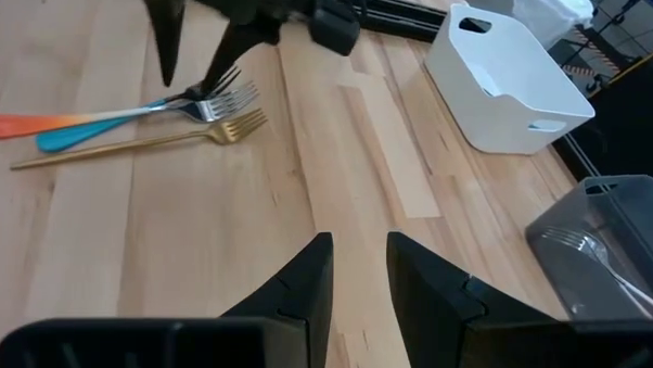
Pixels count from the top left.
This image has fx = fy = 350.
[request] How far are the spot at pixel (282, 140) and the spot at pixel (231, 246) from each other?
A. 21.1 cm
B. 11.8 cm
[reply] B. 11.8 cm
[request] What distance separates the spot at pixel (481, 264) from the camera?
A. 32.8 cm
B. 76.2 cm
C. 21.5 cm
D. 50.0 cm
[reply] A. 32.8 cm
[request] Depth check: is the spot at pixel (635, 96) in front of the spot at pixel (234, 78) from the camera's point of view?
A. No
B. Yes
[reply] A. No
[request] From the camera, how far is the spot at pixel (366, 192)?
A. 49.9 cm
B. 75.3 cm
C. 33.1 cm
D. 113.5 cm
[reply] C. 33.1 cm
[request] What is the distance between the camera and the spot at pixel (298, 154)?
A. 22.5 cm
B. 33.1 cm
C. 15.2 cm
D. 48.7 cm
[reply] B. 33.1 cm
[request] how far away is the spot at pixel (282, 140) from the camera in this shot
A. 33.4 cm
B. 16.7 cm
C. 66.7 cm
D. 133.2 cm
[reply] A. 33.4 cm
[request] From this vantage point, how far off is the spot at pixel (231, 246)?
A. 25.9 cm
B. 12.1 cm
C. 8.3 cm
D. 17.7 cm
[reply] A. 25.9 cm
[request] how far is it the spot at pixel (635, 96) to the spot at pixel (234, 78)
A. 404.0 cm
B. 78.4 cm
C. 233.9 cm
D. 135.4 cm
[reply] C. 233.9 cm
